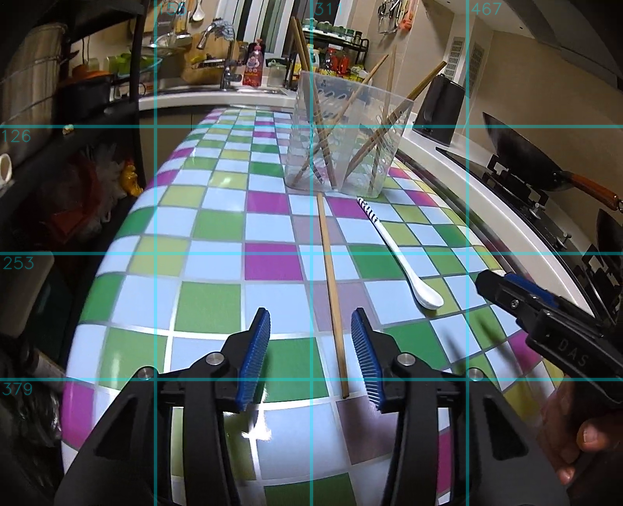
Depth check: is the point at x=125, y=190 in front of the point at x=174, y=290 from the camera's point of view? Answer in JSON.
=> {"value": false}
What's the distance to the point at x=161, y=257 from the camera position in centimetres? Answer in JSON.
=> {"value_cm": 17.4}
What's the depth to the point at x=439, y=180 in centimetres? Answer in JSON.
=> {"value_cm": 44.0}
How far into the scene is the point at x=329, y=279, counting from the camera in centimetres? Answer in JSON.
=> {"value_cm": 20.1}
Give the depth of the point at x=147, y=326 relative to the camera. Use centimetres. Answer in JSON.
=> {"value_cm": 12.9}
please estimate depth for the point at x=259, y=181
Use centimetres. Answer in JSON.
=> {"value_cm": 30.4}
